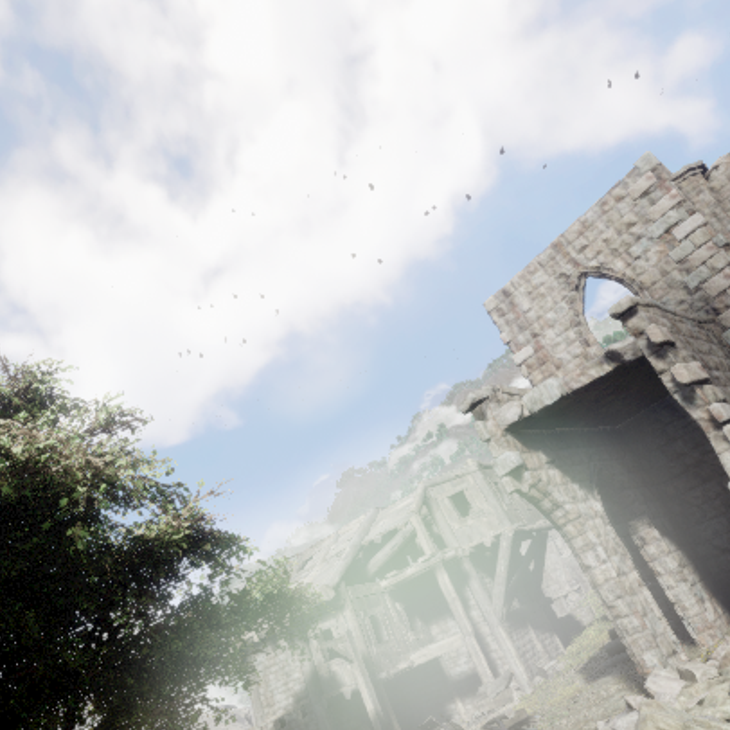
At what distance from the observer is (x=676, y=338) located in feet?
38.5

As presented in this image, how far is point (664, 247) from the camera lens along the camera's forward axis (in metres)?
15.7

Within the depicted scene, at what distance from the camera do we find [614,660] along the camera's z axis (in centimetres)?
1550

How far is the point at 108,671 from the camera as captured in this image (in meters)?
7.53

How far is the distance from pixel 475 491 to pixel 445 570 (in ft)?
11.8

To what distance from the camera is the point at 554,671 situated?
19121 millimetres

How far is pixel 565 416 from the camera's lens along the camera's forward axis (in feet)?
42.6

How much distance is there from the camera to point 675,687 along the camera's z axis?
8.76m

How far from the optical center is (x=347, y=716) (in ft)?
60.4

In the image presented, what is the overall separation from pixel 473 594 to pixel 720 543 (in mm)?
9234

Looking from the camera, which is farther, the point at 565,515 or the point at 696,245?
the point at 696,245

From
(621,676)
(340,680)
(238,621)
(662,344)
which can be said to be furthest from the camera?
(340,680)

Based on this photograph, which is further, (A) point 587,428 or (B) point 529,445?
(A) point 587,428

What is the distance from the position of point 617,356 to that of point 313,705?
14641 millimetres

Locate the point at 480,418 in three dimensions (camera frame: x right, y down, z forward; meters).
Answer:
(2.46, 1.21, 12.36)

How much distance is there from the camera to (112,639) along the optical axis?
29.2ft

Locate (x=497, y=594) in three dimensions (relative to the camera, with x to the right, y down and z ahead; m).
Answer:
(4.84, 8.53, 20.59)

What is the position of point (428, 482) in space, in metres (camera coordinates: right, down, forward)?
(2.55, 4.89, 22.98)

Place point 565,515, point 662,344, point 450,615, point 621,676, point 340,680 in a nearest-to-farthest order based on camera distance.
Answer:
point 662,344, point 565,515, point 621,676, point 340,680, point 450,615

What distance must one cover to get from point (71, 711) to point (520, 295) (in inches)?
623

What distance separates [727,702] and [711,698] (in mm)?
253

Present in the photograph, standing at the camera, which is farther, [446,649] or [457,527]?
[457,527]

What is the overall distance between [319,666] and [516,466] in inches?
456
